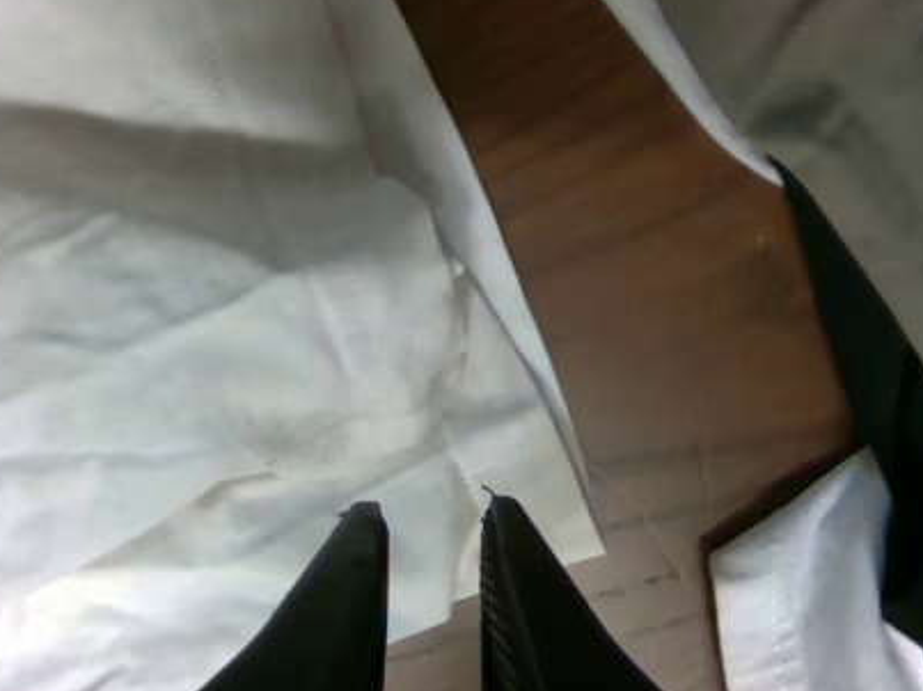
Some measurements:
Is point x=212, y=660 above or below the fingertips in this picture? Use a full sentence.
Point x=212, y=660 appears below the fingertips in the picture.

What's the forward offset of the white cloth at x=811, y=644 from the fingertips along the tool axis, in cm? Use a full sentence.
Only counting the approach direction, the white cloth at x=811, y=644 is forward of the fingertip plane by 6.2 centimetres.

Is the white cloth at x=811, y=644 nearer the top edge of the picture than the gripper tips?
No.

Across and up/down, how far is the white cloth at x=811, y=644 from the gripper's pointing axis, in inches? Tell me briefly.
Move 3.8 inches right and 3.5 inches down.

